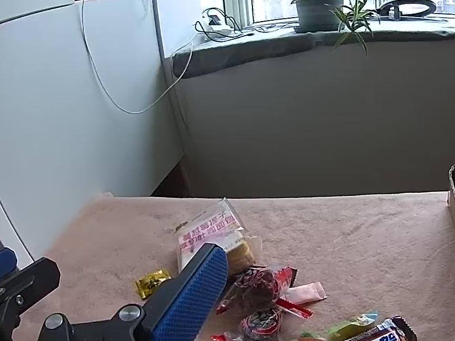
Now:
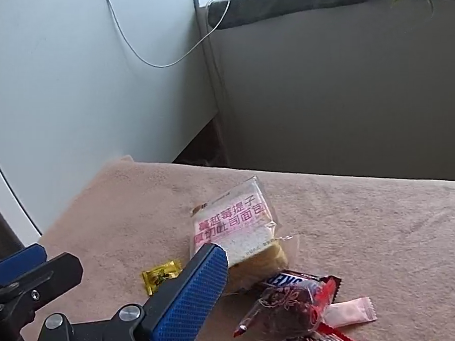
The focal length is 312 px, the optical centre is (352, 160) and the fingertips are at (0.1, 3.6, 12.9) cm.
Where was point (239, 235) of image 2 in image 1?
[216, 239]
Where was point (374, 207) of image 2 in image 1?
[321, 218]
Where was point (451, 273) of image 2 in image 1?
[385, 260]
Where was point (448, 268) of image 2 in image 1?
[382, 256]
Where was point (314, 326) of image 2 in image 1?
[277, 297]
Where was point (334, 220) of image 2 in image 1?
[290, 230]
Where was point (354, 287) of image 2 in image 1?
[307, 276]
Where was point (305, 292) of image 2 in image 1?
[268, 274]
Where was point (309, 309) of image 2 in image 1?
[272, 285]
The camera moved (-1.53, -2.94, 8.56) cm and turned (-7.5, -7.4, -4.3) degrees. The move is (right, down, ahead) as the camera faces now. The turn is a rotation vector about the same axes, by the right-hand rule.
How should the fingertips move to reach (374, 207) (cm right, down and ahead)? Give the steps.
Match in image 1: (321, 218)
Lens distortion: small
With the camera's turn undone = (321, 218) rotated by (7.5, 7.4, 4.3) degrees = (359, 175)
Shift in y = 175 - 207 = -32 px
Pixels from centre = 175 - 160 = 15 px
Depth = (focal length · move down - pixels from centre · move ahead) / shift = (312 · (-2.94) - 15 · 8.56) / (-32) = (-917.28 - 128.4) / (-32) = -1045.68 / (-32) = 32.7 cm
Right of the camera = (x - centre x) · depth / focal length = (374 - 352) · 32.7 / 312 = 2.3 cm
Down from the camera = (y - centre y) · depth / focal length = (207 - 160) · 32.7 / 312 = 4.9 cm
From the fingertips = (right, down, depth) - fingertips = (2.3, 4.9, 32.7) - (0.1, 3.6, 12.9) = (2.2, 1.3, 19.8) cm
Would the fingertips close on that exact spot? no
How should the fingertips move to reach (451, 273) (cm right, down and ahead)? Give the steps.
Match in image 1: (385, 260)
Lens distortion: too large to triangulate
Estimated depth ≈ 25.7 cm
Right of the camera ≈ 8.9 cm
Down from the camera ≈ 10.1 cm
From the fingertips = (right, down, depth) - fingertips = (8.9, 10.1, 25.7) - (0.1, 3.6, 12.9) = (8.8, 6.5, 12.8) cm
Would the fingertips close on that exact spot? no
